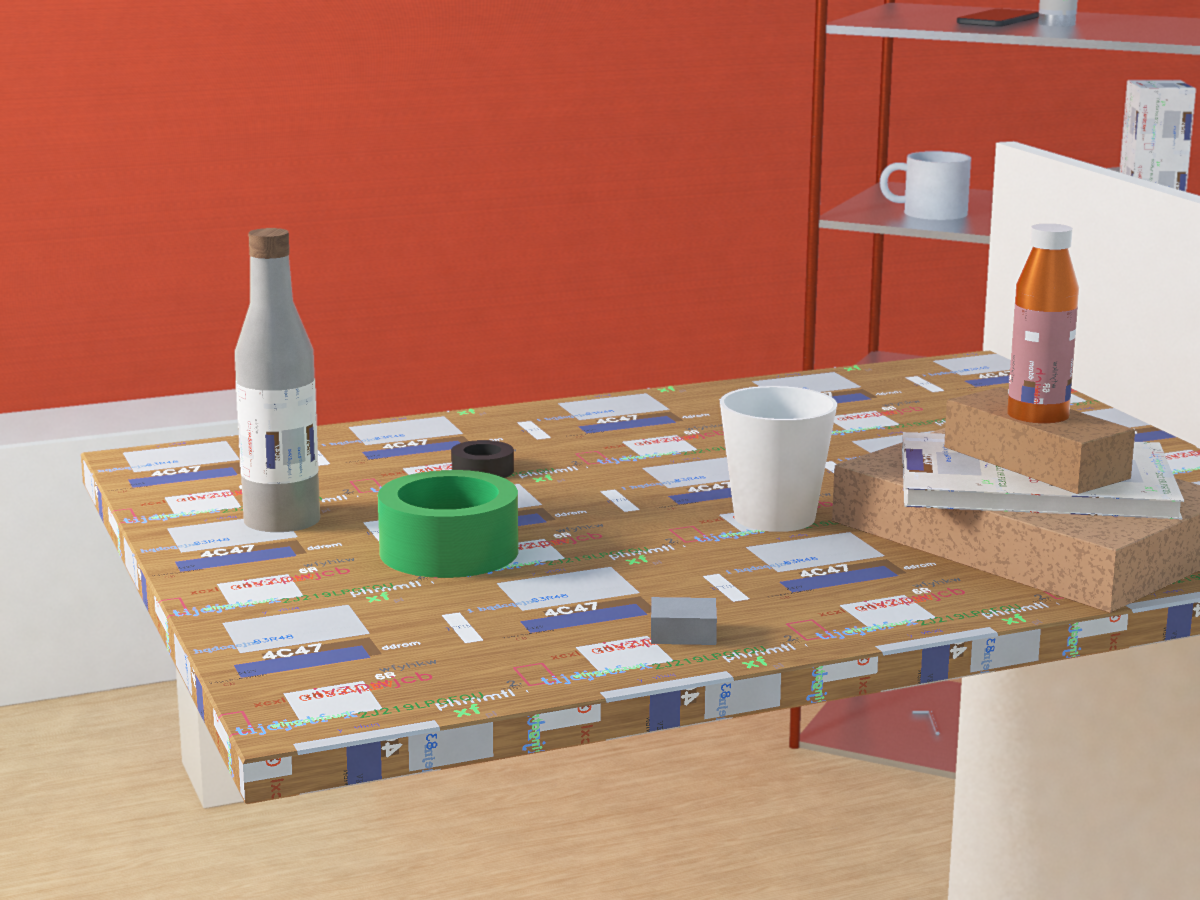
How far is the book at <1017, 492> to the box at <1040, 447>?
About 0.04 meters apart.
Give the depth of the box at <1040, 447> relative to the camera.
Roughly 1.53 meters from the viewpoint.
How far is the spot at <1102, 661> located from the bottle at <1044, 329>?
About 0.58 meters apart.
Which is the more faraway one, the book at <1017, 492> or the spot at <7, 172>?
The spot at <7, 172> sits farther back.
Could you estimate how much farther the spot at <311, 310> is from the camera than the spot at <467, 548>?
Close to 2.37 meters.
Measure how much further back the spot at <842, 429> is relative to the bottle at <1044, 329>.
Something like 0.34 meters.
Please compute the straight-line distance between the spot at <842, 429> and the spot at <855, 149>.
2.41 meters
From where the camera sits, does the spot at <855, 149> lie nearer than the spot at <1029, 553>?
Nope
